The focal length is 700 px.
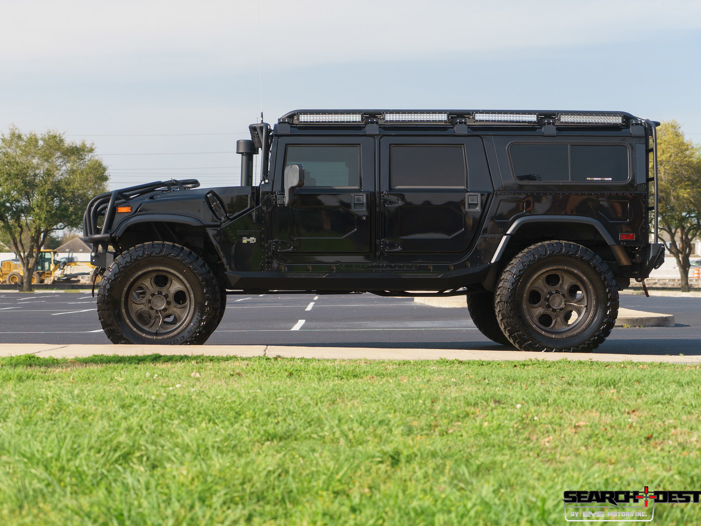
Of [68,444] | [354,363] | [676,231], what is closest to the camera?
[68,444]

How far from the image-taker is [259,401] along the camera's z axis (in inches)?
162

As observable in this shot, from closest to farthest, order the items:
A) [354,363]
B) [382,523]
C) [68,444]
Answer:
[382,523] → [68,444] → [354,363]

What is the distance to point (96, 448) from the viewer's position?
3148 mm

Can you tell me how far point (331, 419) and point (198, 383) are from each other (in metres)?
1.52

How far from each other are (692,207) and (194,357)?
119 ft

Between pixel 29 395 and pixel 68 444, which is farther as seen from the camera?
pixel 29 395

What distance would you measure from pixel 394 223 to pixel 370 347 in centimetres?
185

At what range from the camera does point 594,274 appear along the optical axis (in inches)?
291

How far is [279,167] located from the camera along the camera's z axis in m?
7.57

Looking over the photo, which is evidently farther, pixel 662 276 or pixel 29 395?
pixel 662 276

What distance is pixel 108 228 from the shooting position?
7.73 metres

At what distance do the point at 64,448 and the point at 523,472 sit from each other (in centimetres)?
199

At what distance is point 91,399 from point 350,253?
3.82m

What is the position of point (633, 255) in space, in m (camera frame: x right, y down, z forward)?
(3.20, -0.09, 7.83)

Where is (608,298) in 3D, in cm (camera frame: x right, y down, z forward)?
(273, 38, 734)

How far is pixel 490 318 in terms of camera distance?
9.21 metres

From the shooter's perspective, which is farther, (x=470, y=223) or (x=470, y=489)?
(x=470, y=223)

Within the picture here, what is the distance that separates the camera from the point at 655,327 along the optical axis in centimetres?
1278

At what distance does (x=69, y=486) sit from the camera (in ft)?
8.99

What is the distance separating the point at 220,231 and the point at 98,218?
6.55ft

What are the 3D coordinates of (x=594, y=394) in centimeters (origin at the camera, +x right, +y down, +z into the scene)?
(158, 85, 448)

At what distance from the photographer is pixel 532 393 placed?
443cm
